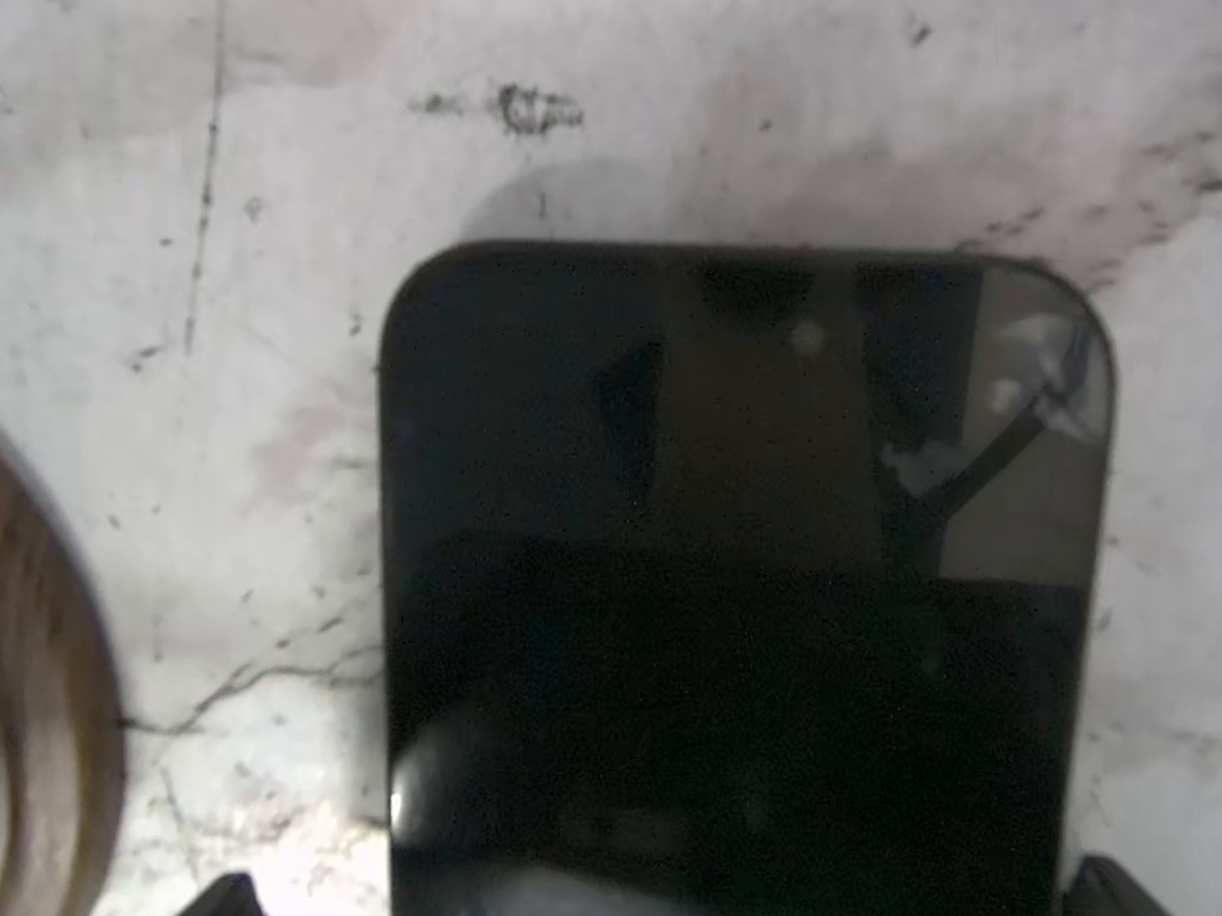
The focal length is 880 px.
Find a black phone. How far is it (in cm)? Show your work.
Position in the image: (746, 629)
Endpoints: (385, 743), (1071, 743)
Span in pixels = 1071 - 385 = 686 px
Actual span ≈ 7.1 cm
Depth = focal length × actual span / span in pixels = 880 × 7.1 / 686 = 9.1 cm
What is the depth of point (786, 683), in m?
0.09
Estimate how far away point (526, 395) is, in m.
0.09
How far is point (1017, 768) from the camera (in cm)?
8.8
